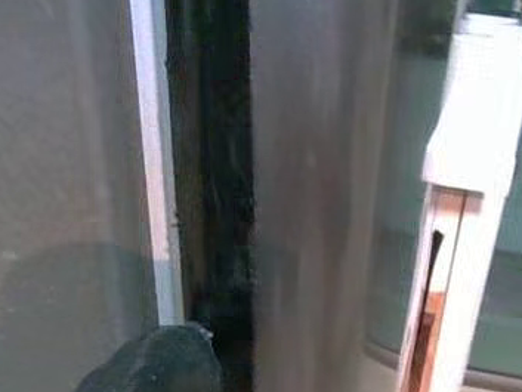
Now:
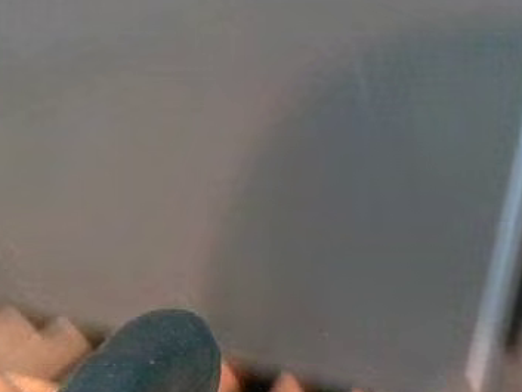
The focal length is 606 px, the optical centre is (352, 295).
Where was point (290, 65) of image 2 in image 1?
out of view
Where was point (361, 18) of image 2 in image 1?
out of view
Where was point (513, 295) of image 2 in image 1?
out of view
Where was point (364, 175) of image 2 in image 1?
out of view
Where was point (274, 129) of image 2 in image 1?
out of view
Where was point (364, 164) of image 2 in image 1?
out of view
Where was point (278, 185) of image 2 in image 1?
out of view
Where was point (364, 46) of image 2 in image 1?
out of view
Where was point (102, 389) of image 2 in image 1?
on the gripper
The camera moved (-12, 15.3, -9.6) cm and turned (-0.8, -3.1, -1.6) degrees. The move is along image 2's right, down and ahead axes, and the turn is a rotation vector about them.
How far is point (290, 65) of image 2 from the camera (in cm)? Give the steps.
Same point in image 1: out of view, so can't triangulate
Estimated depth: about 25.4 cm
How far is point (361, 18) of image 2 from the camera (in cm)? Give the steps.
Same point in image 1: out of view, so can't triangulate
Estimated depth: about 23.8 cm
